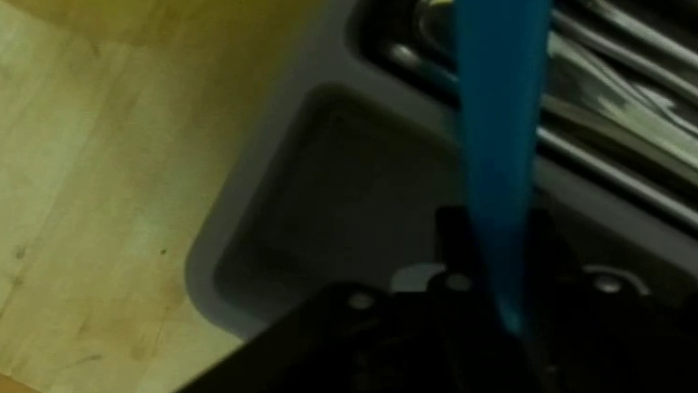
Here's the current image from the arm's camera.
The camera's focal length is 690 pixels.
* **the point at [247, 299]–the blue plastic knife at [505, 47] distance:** 0.086m
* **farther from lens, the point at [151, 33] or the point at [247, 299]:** The point at [151, 33]
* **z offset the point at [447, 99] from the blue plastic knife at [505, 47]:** 0.036m
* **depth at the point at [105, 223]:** 0.209m
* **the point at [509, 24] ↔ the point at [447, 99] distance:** 0.039m
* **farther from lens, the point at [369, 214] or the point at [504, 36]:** The point at [369, 214]
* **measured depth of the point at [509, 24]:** 0.132m
